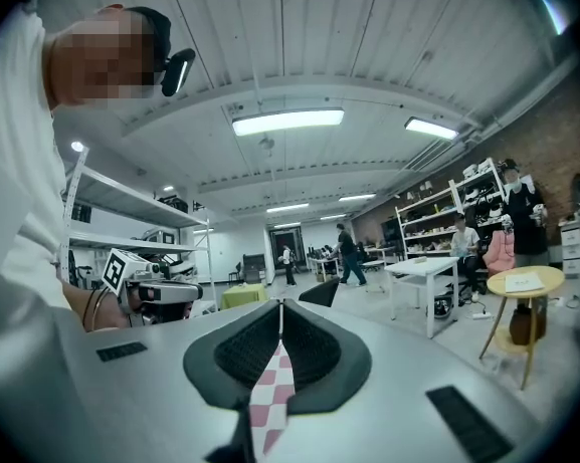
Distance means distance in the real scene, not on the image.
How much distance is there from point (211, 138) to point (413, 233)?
16.888ft

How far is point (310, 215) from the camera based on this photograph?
4.538 metres

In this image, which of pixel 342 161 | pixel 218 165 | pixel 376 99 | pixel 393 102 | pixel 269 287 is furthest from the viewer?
pixel 269 287

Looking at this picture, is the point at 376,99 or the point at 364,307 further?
the point at 364,307

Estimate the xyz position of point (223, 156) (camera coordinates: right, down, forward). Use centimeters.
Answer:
(-106.1, -121.4, 212.2)

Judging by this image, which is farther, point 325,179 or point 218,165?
point 325,179

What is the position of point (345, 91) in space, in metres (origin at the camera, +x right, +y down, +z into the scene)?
(0.591, -1.423, 1.152)

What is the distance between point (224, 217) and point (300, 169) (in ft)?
8.689

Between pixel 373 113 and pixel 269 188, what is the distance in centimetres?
259.0

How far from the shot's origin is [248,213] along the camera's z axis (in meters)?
4.293

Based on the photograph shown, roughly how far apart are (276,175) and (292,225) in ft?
6.821

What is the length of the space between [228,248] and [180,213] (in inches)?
126.42

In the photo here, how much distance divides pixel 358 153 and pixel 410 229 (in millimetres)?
3012

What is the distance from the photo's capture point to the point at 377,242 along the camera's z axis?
4.746m

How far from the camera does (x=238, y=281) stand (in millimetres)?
4770

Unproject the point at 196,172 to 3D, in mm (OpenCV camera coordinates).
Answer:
(-1695, -1075, 2330)

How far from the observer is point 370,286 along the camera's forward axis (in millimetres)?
3448

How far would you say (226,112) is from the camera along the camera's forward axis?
4.538 ft

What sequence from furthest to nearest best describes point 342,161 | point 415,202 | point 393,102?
point 415,202
point 342,161
point 393,102

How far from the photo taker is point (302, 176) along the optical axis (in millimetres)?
2943

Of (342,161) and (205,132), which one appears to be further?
(342,161)

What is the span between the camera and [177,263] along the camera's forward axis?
1546 millimetres

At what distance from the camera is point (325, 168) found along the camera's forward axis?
2975mm
